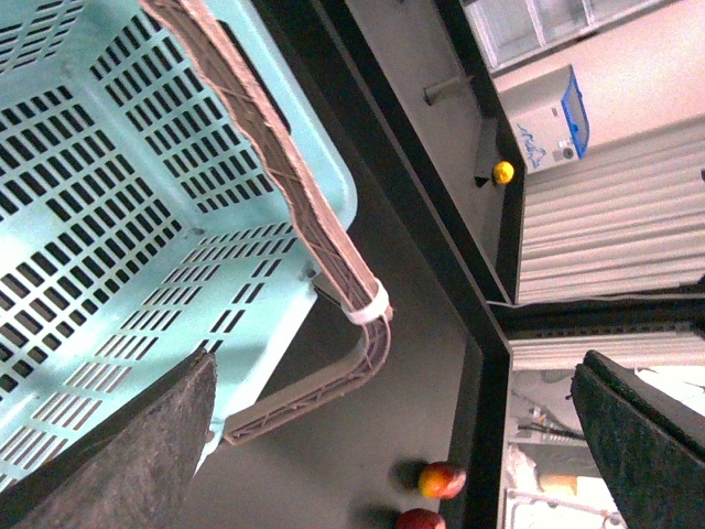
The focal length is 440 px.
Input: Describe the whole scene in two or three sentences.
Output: A pale turquoise plastic basket with a brownish-pink handle sits on a dark grey surface with a black raised edge. Two round red and yellow items lie near the bottom, and the dark fingers of a gripper reach in from the lower corners. Beyond the edge there is a white box with blue on it, and white ridged material.
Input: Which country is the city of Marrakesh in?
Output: Marrakesh is in Morocco.
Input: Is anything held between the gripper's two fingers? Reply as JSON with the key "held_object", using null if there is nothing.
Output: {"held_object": null}
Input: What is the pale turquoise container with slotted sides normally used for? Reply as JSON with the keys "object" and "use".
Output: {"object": "basket", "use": "holding and carrying items"}
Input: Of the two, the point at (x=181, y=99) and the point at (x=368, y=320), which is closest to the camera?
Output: The point at (x=368, y=320).
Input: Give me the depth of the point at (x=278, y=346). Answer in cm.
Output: Approximately 28.9 centimetres.
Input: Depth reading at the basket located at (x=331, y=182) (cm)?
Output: Approximately 40.4 centimetres.
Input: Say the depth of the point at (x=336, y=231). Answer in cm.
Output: Approximately 19.0 centimetres.
